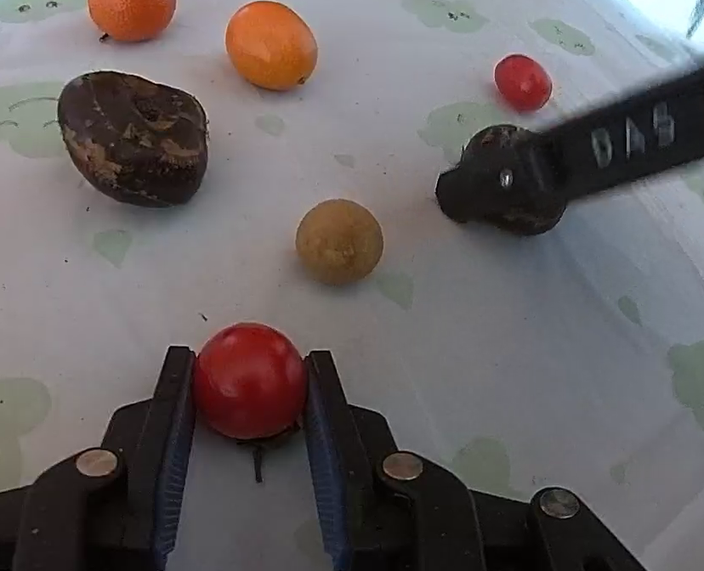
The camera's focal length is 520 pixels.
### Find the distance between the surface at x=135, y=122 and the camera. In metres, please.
Roughly 0.13 metres

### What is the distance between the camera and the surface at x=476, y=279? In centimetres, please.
Roughly 17 centimetres

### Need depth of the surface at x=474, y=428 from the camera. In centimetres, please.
Roughly 14 centimetres

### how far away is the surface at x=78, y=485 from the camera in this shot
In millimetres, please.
Roughly 67 millimetres

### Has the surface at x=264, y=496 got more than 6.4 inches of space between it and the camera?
No

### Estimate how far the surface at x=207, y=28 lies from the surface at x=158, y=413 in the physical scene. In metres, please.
Roughly 0.19 metres

